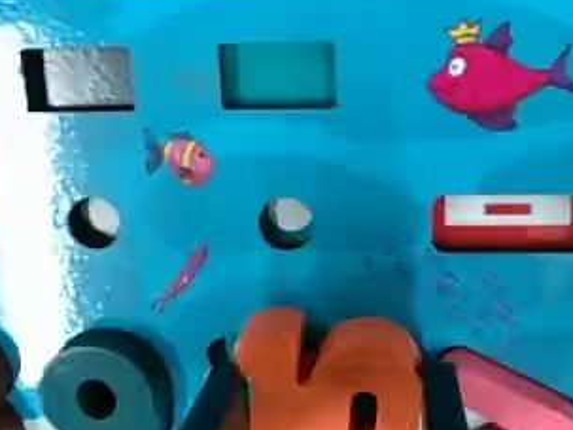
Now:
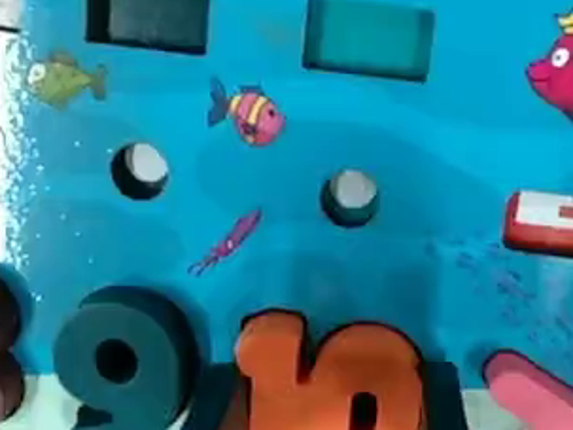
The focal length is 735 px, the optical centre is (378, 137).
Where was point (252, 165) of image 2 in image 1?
[193, 204]
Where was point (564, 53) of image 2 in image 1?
[460, 62]
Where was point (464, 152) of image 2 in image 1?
[383, 167]
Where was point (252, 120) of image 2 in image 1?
[186, 163]
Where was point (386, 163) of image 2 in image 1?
[314, 187]
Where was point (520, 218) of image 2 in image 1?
[449, 221]
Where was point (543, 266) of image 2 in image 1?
[477, 263]
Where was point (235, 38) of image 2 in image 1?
[158, 91]
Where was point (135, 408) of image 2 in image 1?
out of view
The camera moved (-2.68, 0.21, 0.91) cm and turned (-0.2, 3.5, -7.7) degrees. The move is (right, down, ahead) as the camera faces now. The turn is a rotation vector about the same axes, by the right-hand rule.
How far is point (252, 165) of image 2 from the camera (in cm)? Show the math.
Same point in image 1: (193, 204)
Lens distortion: small
Corrected for the turn = (193, 204) rotated by (0.2, -3.5, 7.7) degrees = (137, 174)
Parallax in x = 137 - 252 = -115 px
Pixels from centre = 137 - 378 = -241 px
Depth = (focal length * move right - pixels from centre * move ahead) / parallax = (735 * (-2.68) - (-241) * 0.91) / (-115) = (-1969.8 - (-219.31)) / (-115) = -1750.49 / (-115) = 15.2 cm
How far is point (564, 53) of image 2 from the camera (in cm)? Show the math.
Same point in image 1: (460, 62)
Lens distortion: small
Corrected for the turn = (460, 62) rotated by (0.2, -3.5, 7.7) degrees = (424, 68)
Parallax in x = 424 - 564 = -140 px
Pixels from centre = 424 - 378 = 46 px
Depth = (focal length * move right - pixels from centre * move ahead) / parallax = (735 * (-2.68) - 46 * 0.91) / (-140) = (-1969.8 - 41.86) / (-140) = -2011.66 / (-140) = 14.4 cm
